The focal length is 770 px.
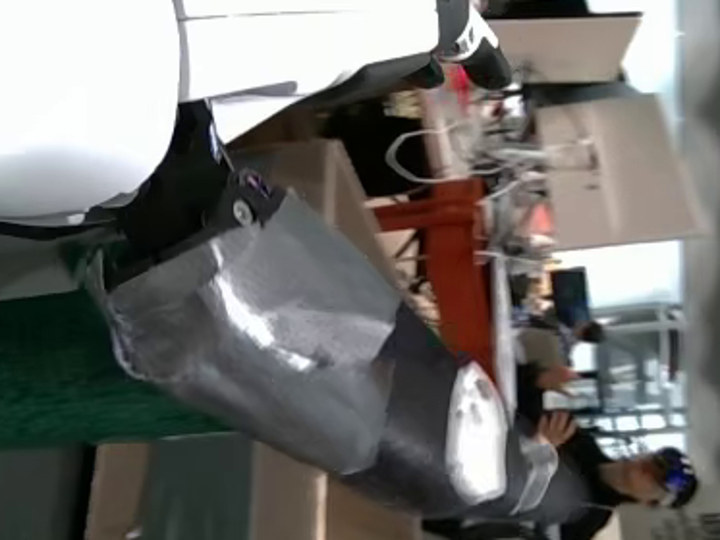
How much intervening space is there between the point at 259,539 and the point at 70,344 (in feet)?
0.402

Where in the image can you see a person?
[624,471]

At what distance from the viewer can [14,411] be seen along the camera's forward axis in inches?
6.75

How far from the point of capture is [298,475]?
0.880ft

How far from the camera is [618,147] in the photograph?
1.809 meters

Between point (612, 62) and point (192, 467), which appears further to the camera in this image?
point (612, 62)

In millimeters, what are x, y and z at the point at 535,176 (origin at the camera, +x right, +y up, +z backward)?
(403, 215, -1772)

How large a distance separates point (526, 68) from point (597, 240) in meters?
0.441

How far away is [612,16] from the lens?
1.529 metres

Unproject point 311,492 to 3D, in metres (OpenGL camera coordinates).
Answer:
(-0.017, -0.078, -0.265)

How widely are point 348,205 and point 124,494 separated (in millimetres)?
170

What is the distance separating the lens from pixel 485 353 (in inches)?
55.11

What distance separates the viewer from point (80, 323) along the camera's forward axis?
171 mm

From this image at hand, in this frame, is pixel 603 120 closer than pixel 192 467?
No

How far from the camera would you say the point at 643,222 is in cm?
164.3

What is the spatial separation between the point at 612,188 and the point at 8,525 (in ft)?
5.399

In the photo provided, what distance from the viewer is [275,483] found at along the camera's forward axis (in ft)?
0.880
